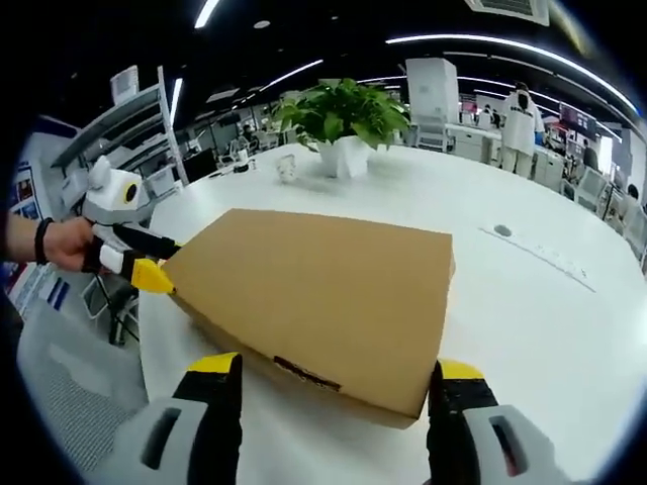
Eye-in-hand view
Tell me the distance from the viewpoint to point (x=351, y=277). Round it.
5 inches.
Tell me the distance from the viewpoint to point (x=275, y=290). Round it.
5 inches.
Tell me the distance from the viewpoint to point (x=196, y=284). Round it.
6 inches.
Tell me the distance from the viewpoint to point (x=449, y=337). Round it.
7 inches.
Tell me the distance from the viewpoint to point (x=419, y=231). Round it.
6 inches.
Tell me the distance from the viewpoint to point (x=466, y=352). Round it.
7 inches.
